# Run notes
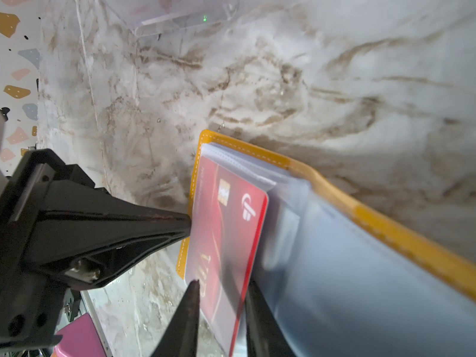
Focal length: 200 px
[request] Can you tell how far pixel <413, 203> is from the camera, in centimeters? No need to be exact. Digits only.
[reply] 8
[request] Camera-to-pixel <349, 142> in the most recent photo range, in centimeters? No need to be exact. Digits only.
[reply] 8
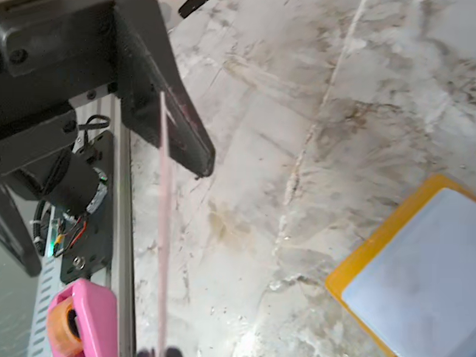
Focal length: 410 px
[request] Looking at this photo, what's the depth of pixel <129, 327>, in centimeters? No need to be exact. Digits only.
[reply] 37
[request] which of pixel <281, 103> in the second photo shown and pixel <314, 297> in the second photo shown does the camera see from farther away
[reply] pixel <281, 103> in the second photo shown
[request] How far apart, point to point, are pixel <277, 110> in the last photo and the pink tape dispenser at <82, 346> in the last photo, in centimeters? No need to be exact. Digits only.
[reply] 27
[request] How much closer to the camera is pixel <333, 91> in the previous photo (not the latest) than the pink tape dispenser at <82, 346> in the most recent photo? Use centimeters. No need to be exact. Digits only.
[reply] 26
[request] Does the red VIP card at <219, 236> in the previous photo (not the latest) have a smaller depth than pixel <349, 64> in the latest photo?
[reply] yes
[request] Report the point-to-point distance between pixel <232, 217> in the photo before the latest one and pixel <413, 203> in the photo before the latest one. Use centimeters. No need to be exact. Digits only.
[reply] 7
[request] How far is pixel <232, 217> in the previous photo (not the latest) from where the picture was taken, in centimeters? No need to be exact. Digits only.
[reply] 9
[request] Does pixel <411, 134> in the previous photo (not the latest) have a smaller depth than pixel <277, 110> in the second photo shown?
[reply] yes
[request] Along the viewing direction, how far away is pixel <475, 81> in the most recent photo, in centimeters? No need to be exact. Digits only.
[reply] 33
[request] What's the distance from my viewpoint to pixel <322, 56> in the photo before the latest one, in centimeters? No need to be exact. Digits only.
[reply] 9
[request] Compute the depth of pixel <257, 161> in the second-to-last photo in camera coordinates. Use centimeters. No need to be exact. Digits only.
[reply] 10
